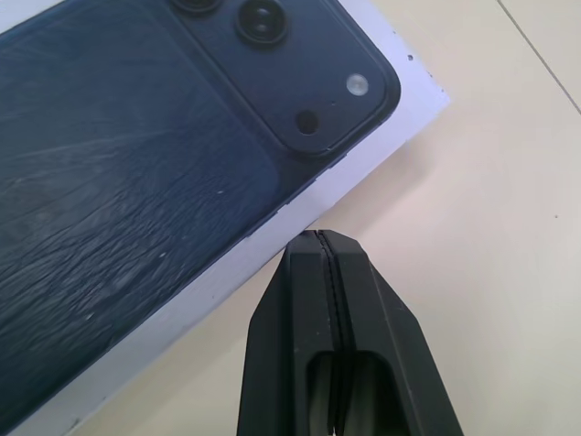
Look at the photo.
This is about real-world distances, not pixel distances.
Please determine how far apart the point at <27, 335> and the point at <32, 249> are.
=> 1.9cm
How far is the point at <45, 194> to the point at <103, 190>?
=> 1.3cm
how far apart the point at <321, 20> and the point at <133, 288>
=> 9.0cm
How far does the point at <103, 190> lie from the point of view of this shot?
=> 8.8cm
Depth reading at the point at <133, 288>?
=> 8.5cm
